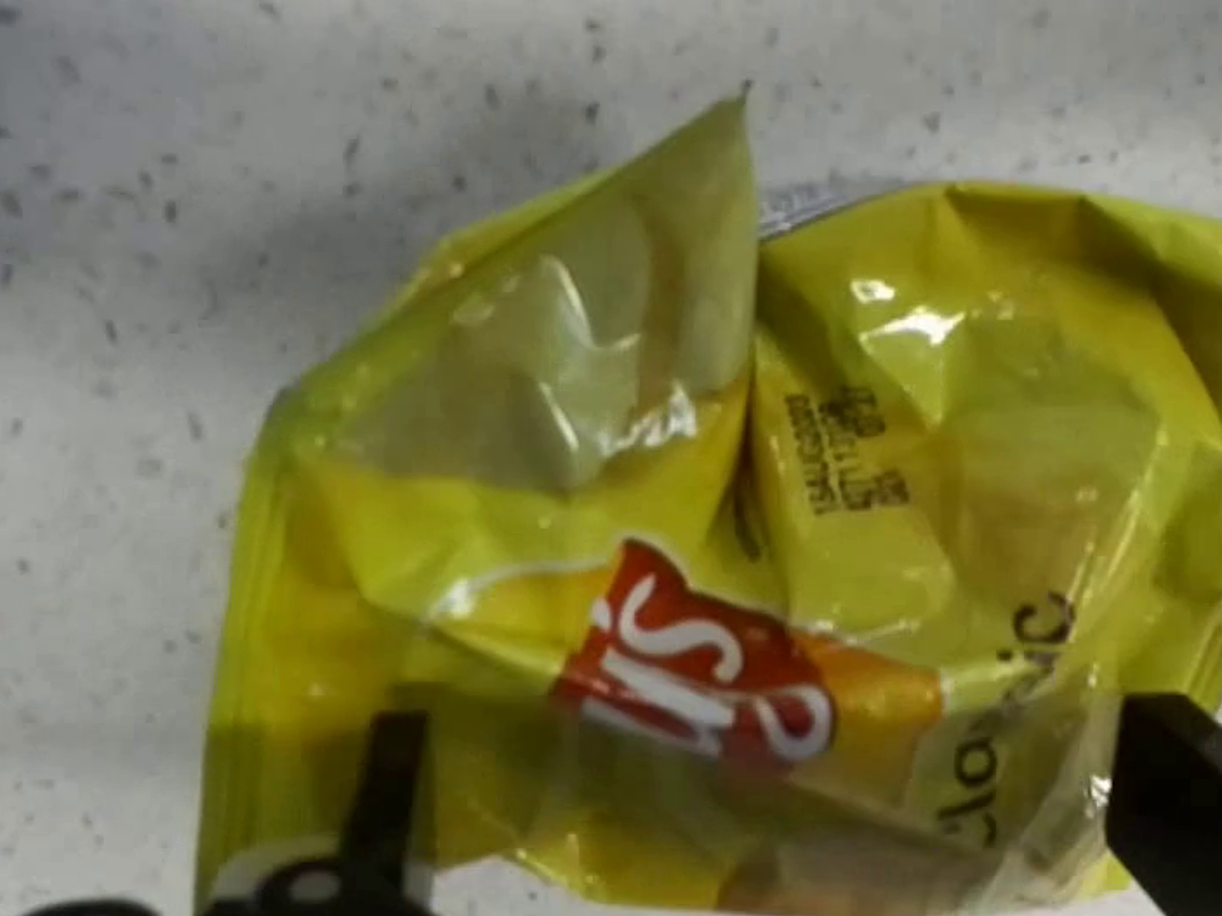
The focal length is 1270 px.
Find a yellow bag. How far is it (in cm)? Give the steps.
Position in the image: (767, 515)
Endpoints: (823, 914), (846, 205)
Apparent size = √((846 - 823)² + (914 - 205)²) = 709 px
Physical size ≈ 8.5 cm
Depth = focal length · physical size / apparent size = 1270 · 8.5 / 709 = 15.2 cm
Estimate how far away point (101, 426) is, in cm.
18.2
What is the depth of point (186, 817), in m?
0.225
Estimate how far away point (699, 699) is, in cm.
14.1
